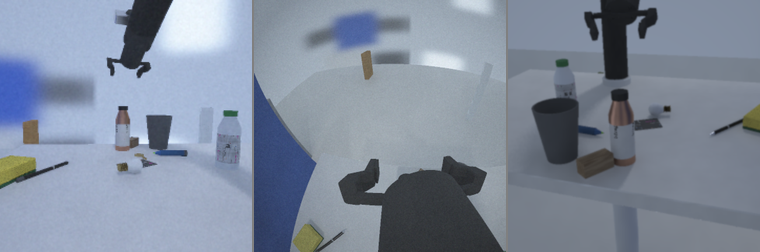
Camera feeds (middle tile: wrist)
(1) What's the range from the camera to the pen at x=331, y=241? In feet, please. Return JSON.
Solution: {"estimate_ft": 0.7}
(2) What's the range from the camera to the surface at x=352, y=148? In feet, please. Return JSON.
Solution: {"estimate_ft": 5.2}
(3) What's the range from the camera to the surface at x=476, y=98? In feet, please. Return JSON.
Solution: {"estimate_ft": 4.4}
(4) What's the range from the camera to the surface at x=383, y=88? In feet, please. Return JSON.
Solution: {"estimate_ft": 8.7}
